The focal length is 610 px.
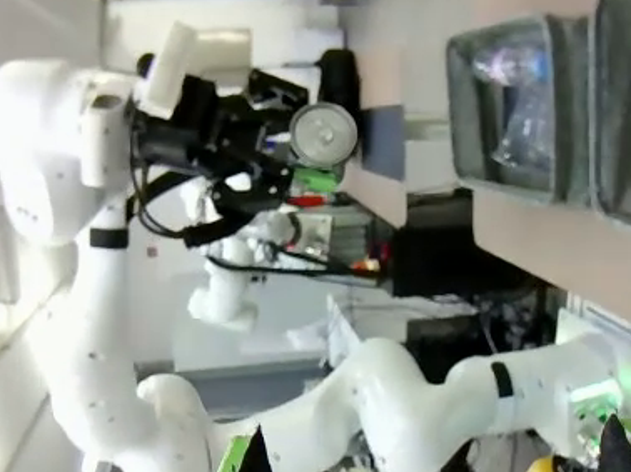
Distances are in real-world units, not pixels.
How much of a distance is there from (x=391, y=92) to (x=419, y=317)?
132.2 centimetres

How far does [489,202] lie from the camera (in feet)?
3.089

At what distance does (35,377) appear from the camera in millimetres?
3363

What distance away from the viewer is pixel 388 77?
1.920 m

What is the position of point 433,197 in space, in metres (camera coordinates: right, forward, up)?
(0.479, 2.461, 0.160)

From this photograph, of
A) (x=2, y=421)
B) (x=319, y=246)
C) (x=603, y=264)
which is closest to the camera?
(x=603, y=264)

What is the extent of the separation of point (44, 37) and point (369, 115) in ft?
9.750

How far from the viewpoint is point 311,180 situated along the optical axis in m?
0.550

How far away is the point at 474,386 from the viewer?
0.810m

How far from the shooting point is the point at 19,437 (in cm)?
292.9

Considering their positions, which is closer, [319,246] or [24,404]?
[319,246]

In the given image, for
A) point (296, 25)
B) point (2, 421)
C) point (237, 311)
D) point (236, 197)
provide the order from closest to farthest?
point (236, 197), point (237, 311), point (2, 421), point (296, 25)

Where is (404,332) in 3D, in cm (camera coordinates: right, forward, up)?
(41.7, 282.0, -45.6)

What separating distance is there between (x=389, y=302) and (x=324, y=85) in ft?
3.569

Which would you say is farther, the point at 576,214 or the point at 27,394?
the point at 27,394

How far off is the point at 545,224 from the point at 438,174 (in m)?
2.239

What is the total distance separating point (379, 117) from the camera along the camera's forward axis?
6.652 feet

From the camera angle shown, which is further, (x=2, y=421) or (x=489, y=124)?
(x=2, y=421)

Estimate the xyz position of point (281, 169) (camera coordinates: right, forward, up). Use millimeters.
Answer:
(-32, 548, 60)

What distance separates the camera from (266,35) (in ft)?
18.316

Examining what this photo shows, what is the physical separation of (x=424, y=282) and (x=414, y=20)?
84.55 inches

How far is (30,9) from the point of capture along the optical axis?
3.627 metres

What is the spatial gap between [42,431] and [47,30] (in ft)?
8.968
